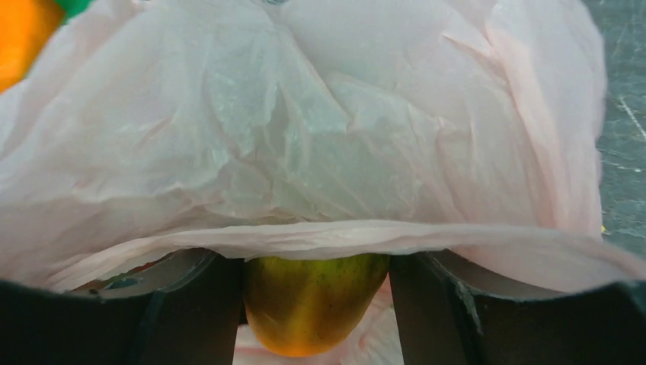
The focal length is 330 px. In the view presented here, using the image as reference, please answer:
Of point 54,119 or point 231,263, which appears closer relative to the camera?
point 231,263

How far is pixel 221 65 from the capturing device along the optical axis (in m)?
0.165

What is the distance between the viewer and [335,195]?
153 mm

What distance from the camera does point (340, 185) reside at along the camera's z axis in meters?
0.154

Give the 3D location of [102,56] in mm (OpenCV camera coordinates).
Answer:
(-110, -64, 163)

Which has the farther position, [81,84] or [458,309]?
[81,84]

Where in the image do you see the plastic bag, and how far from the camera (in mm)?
(320,137), 156 mm

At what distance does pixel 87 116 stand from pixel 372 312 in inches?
6.63

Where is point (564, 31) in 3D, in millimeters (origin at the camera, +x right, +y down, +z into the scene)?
(138, -87, 186)

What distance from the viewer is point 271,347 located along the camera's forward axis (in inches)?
4.71

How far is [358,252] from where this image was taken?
0.358 feet

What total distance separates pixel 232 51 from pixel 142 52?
0.148 feet

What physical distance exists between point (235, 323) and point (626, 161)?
25.6 centimetres

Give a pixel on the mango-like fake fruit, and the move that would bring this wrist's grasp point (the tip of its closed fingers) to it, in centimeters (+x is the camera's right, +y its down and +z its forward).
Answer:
(312, 304), offset (-0.2, 2.3, -4.1)

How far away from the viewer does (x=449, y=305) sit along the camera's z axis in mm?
75

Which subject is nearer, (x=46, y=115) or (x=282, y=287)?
(x=282, y=287)

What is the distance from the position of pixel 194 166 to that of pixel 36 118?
0.080 m

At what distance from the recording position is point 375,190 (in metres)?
0.159

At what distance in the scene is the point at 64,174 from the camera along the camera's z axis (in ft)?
0.467
